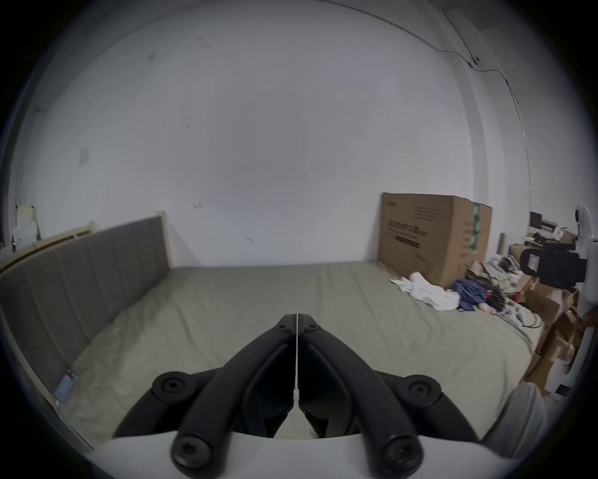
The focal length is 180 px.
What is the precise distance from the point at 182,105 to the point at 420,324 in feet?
5.832

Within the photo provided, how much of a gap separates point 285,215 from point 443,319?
3.315 feet

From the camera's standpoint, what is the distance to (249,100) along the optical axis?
88.5 cm

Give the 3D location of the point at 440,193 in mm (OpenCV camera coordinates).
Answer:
(1285, -429, 1242)

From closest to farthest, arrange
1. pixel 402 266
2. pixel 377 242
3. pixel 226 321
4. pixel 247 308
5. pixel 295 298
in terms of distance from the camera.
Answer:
pixel 226 321 → pixel 247 308 → pixel 295 298 → pixel 402 266 → pixel 377 242

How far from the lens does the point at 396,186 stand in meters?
1.170

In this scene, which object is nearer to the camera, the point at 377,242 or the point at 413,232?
the point at 413,232

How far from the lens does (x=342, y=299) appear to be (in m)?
0.729

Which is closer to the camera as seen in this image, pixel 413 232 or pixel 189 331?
pixel 189 331

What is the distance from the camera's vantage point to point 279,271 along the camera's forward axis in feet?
3.419

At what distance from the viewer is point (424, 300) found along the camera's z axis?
0.652 metres

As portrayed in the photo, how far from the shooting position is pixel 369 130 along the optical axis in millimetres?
1040

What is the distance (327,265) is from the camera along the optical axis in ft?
3.714

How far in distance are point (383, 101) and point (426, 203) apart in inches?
35.80

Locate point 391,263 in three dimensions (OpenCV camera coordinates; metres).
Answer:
(0.631, 0.154, 1.093)

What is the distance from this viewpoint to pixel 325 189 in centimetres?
110.2

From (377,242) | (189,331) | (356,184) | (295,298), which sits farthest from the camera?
(377,242)

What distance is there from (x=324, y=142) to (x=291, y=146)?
0.714 feet

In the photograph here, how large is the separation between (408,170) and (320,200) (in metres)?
0.774

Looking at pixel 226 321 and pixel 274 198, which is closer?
pixel 226 321

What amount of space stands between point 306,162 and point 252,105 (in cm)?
53.4

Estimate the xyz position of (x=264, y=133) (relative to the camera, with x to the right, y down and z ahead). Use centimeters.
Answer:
(-21.4, -66.3, 96.1)

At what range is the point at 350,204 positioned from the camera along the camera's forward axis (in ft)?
3.777
